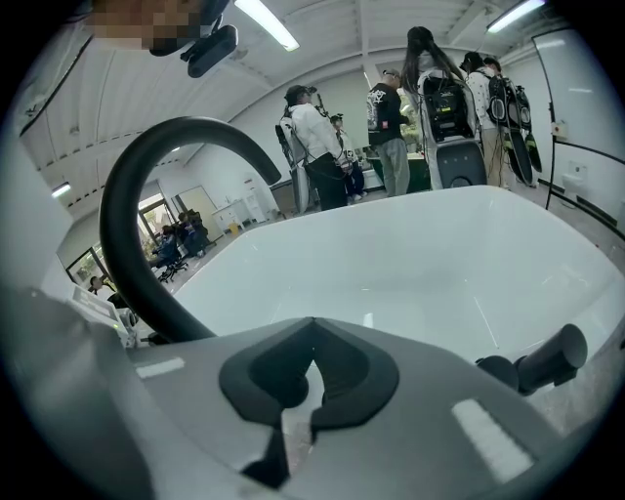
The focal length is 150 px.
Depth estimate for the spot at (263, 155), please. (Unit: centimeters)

roughly 15.6 cm

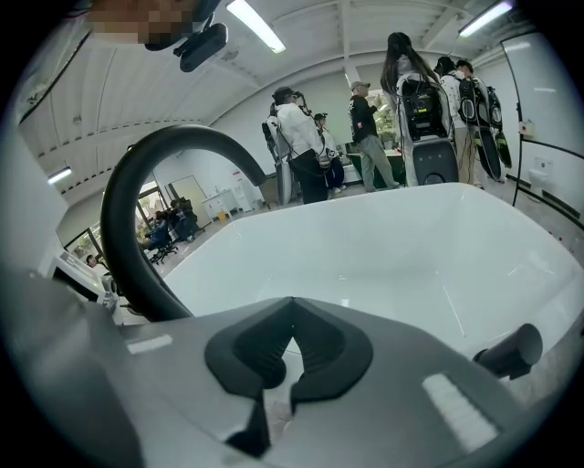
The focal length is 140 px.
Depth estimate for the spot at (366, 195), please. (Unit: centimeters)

roughly 61.3 cm

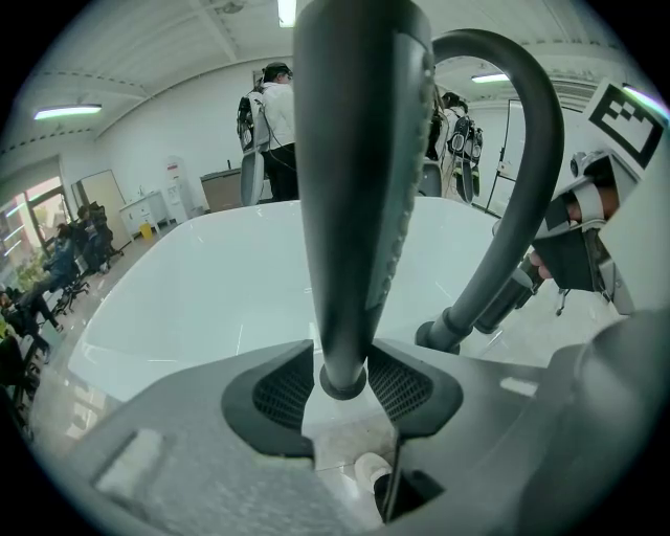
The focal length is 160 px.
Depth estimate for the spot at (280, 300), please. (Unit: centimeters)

roughly 74.6 cm

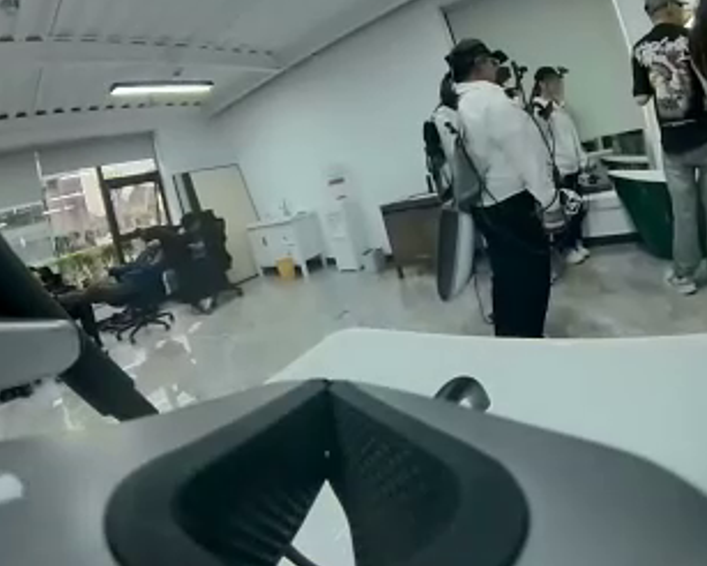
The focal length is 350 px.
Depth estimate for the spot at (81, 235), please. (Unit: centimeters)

roughly 386.5 cm

